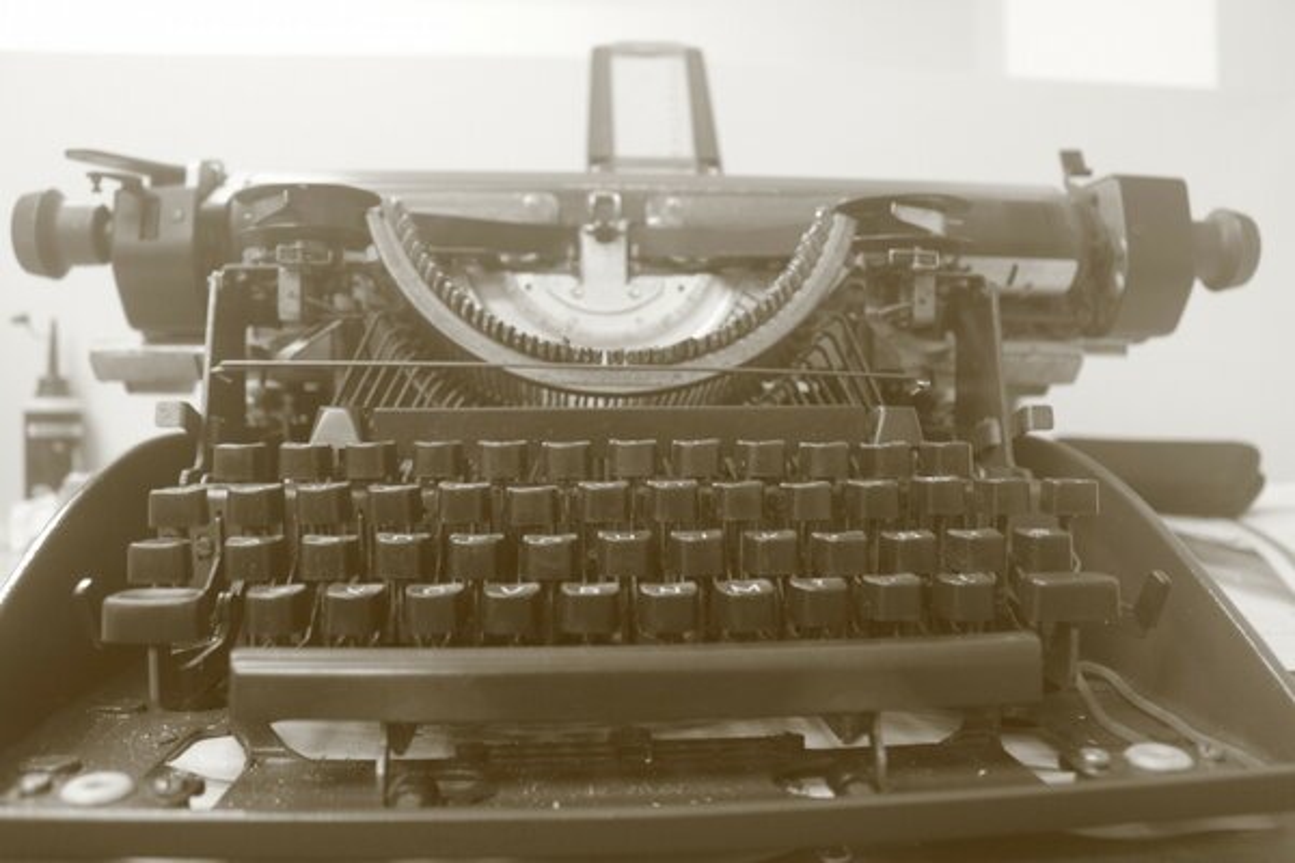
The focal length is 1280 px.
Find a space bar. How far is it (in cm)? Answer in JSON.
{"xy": [637, 678], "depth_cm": 32.3}
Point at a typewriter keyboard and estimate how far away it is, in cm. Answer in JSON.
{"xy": [603, 549], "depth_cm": 33.6}
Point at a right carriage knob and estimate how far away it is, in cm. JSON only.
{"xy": [1224, 249], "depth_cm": 48.3}
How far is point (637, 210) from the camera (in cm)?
45.5
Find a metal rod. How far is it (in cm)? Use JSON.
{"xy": [523, 367], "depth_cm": 38.1}
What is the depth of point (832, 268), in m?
0.403
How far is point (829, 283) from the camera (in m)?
0.403
